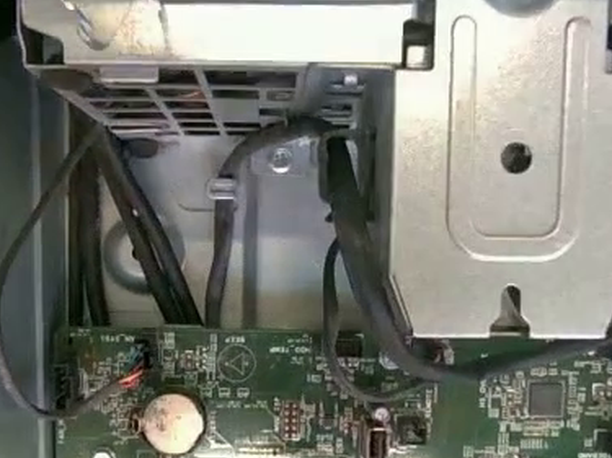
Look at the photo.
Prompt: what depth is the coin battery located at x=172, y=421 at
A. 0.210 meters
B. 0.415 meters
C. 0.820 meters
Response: A

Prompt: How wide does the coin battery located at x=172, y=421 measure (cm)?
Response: 2.0 centimeters

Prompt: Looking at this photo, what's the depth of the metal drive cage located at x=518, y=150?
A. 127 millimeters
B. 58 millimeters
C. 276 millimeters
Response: A

